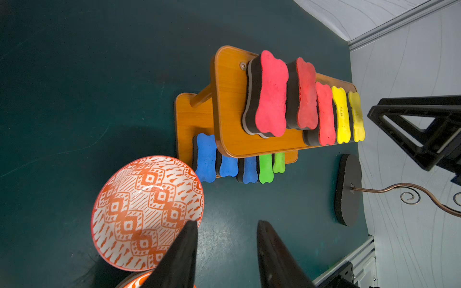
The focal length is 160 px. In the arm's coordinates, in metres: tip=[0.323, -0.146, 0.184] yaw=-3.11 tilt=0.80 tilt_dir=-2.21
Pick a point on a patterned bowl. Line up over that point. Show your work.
Patterned bowl: pixel (147, 211)
Spot straight below the gripper: (167, 190)
Error right in the picture ≈ -0.025 m
Error up in the picture ≈ -0.024 m
Picture right, in the arm's axes = (cos(yaw), sin(yaw)) = (cos(-3.11), sin(-3.11)) = (-1.000, -0.032)
Picture up, in the arm's axes = (-sin(yaw), cos(yaw)) = (0.032, -1.000)
Move = error right × picture right + error up × picture up = -0.025 × (-1.000, -0.032) + (-0.024) × (0.032, -1.000) = (0.024, 0.025) m
Goal = tip + move = (0.323, -0.146) + (0.024, 0.025) = (0.347, -0.121) m
Distance to move = √(0.024² + 0.025²) = 0.035 m
Already lined up (within 0.02 m)? 0.035 ≥ 0.02, so no
